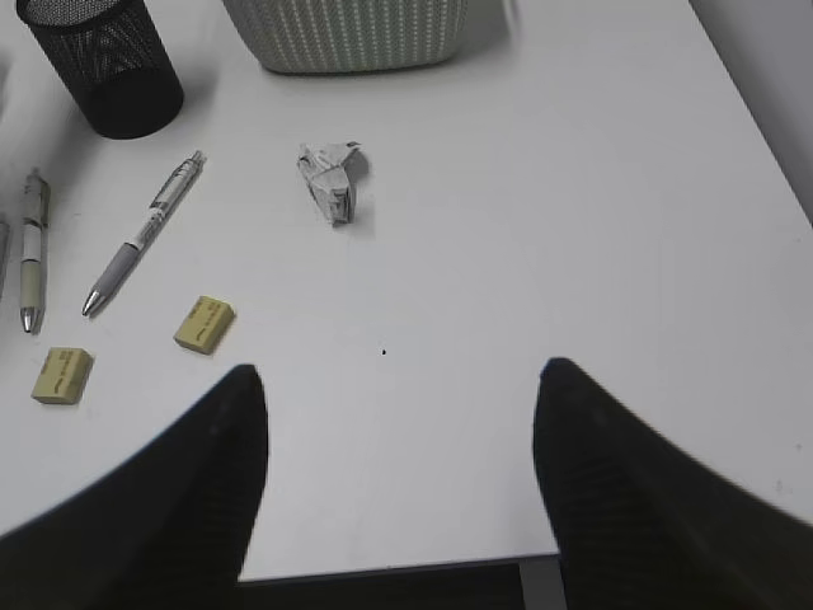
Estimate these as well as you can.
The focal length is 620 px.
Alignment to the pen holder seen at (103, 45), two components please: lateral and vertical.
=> Left 19.2 centimetres, then up 4.3 centimetres
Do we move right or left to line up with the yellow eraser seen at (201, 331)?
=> Left
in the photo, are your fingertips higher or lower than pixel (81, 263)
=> Lower
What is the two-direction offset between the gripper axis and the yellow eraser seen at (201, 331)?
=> Left 11.4 centimetres, then down 10.4 centimetres
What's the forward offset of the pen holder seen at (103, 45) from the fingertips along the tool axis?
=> 35.0 centimetres
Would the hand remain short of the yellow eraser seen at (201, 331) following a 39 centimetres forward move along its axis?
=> No
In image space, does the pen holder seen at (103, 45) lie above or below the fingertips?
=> Above
